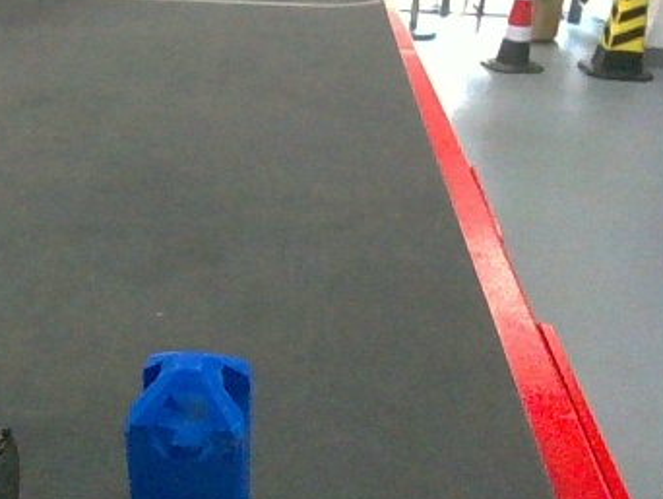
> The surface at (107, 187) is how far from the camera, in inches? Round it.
27 inches
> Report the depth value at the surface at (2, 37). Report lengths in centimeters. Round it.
108 centimeters
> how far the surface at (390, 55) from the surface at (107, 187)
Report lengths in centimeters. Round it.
57 centimeters
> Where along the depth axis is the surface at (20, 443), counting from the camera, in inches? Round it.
15 inches
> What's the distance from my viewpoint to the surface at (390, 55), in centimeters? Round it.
112 centimeters
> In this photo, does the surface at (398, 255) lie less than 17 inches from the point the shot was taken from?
no
